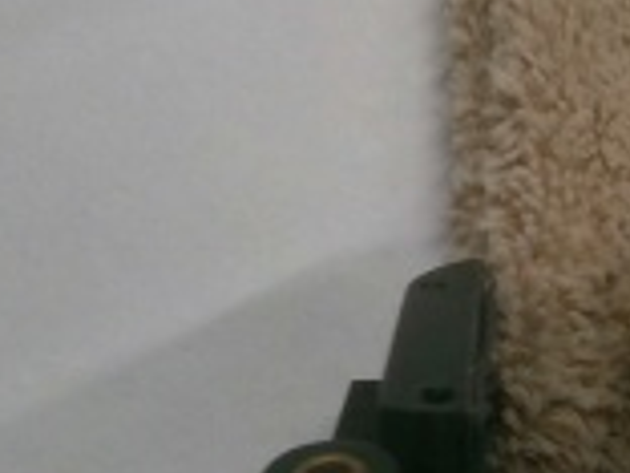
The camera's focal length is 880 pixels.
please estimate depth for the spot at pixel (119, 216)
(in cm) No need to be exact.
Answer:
12
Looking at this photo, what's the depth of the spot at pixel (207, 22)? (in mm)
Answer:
138
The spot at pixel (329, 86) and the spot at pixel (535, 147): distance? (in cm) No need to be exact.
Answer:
4
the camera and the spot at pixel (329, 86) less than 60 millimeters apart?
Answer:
No
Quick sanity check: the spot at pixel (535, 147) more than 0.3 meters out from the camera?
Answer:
No
